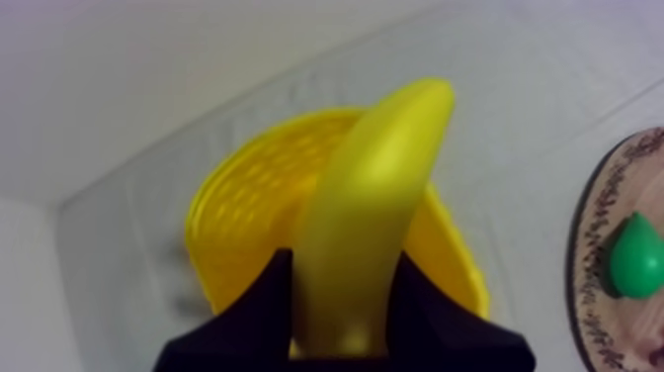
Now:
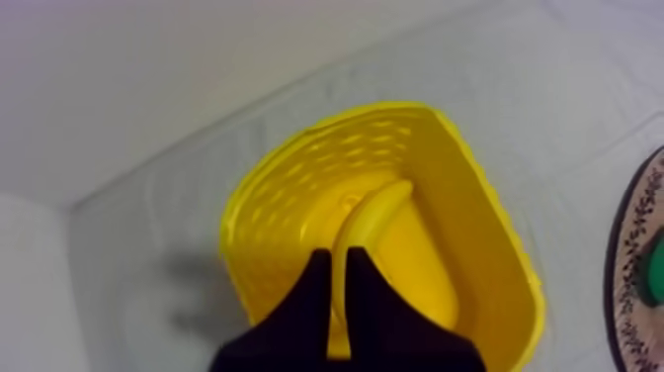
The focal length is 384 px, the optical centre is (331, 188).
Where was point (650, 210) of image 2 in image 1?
[613, 201]
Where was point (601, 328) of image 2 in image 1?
[561, 318]
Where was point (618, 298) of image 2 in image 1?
[578, 288]
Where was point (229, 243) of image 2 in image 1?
[194, 240]
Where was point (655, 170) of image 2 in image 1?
[617, 162]
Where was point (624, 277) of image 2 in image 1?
[585, 268]
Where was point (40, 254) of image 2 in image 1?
[31, 252]
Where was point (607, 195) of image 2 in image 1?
[568, 186]
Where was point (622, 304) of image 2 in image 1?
[582, 294]
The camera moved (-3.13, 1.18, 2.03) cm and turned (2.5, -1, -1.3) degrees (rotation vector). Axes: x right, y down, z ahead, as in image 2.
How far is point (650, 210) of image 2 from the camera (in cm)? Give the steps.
In image 1: (613, 201)
Lens distortion: too large to triangulate
Depth by eye ≈ 29.1 cm
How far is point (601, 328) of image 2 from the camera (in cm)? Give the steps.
In image 1: (561, 318)
Lens distortion: too large to triangulate
Depth by eye ≈ 28.7 cm
